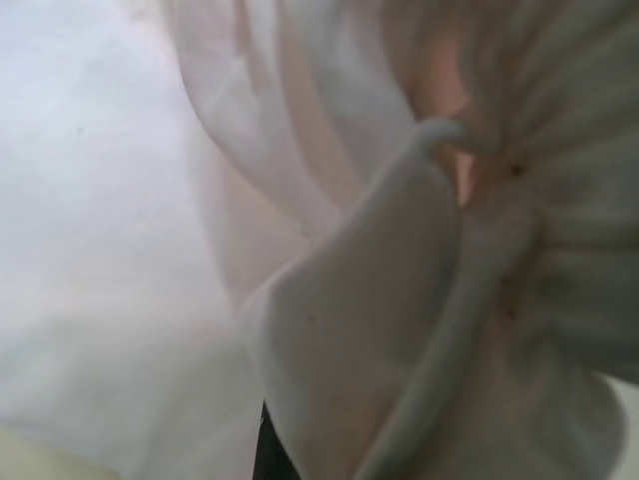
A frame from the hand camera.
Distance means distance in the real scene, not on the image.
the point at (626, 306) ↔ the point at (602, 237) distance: 1.5 centimetres.
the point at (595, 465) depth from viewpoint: 8.4 centimetres.
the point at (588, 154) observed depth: 8.9 centimetres.
